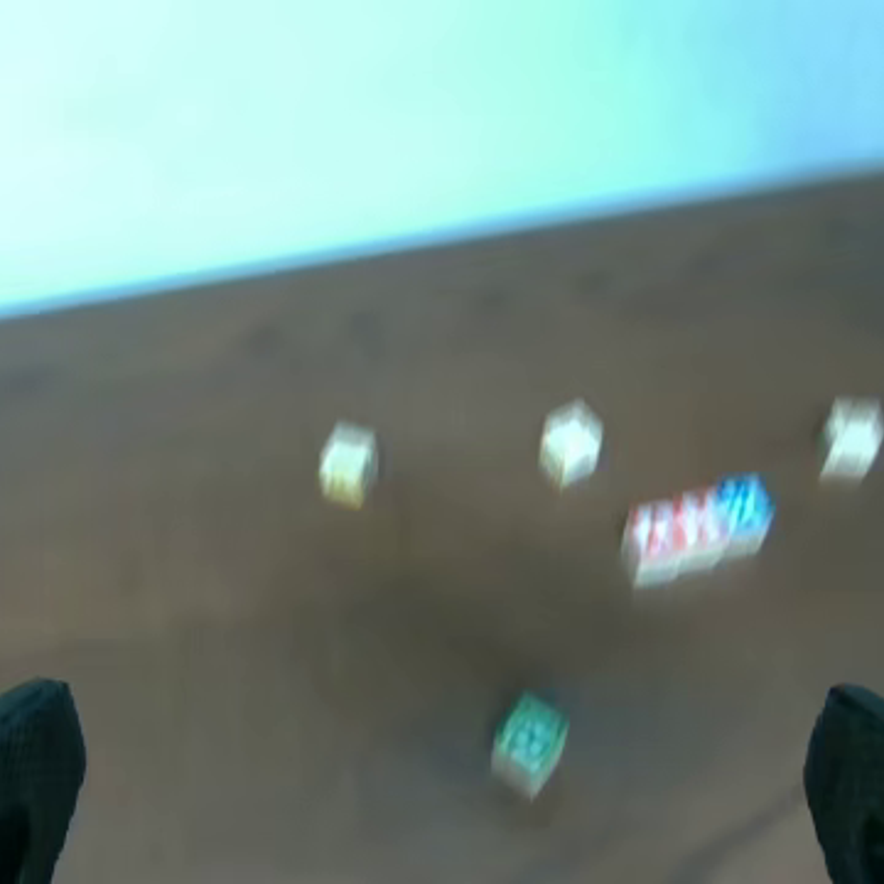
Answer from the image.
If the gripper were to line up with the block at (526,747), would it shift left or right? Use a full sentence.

In the photo, the block at (526,747) is found to the right of the gripper.

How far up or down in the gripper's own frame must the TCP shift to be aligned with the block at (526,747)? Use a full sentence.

In gripper coordinates, the vertical correction needed to align with the block at (526,747) is 0.260 m down.

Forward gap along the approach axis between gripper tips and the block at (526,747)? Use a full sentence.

Moving straight along its axis, the tool tip reaches the level of the block at (526,747) after 0.239 m.

